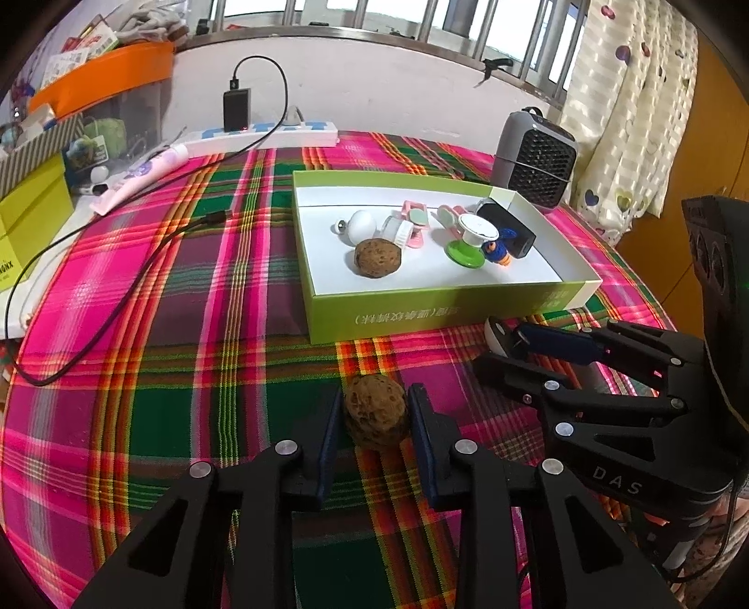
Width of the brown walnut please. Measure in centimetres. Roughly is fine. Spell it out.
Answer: two centimetres
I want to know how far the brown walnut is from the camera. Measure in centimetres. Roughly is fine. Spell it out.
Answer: ten centimetres
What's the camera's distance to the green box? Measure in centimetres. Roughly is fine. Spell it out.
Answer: sixteen centimetres
